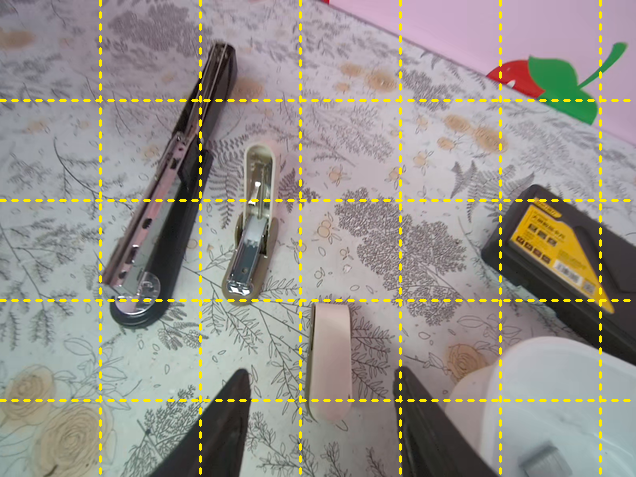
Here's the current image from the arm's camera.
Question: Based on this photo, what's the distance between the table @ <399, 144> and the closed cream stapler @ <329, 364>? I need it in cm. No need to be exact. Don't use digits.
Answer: Twenty-three centimetres

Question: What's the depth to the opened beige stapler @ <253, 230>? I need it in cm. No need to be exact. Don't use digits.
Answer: Twenty centimetres

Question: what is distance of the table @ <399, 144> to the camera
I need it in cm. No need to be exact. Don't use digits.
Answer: Twenty-nine centimetres

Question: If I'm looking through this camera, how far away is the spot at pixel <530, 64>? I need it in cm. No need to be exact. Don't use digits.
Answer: Thirty-five centimetres

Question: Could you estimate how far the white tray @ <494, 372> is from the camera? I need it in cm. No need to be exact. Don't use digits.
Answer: Thirteen centimetres

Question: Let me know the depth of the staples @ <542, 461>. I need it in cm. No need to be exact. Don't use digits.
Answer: Sixteen centimetres

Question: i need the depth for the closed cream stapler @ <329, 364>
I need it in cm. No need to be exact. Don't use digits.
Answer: Fifteen centimetres

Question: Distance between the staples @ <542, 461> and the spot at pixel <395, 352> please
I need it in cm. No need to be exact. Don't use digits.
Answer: Ten centimetres

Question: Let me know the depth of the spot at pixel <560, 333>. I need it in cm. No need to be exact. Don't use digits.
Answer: Twenty-one centimetres

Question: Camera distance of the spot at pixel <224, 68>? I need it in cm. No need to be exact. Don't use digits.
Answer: Twenty-eight centimetres

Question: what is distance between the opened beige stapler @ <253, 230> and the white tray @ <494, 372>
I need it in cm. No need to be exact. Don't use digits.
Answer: Seventeen centimetres

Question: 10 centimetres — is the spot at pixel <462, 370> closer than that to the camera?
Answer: No

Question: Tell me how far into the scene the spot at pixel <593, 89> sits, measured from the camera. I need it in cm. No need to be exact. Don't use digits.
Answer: Thirty-three centimetres

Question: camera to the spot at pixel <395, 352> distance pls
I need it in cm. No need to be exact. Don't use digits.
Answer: Nineteen centimetres

